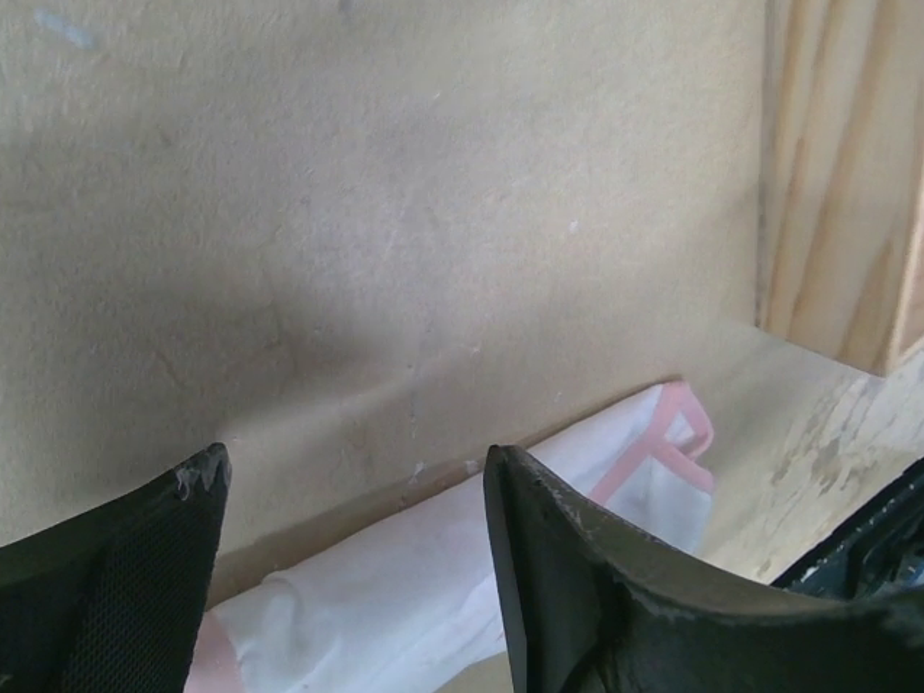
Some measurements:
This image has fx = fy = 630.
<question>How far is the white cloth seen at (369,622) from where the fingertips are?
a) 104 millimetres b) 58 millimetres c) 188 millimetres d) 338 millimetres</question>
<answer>b)</answer>
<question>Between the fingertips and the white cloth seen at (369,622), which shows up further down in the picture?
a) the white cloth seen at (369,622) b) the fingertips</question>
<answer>a)</answer>
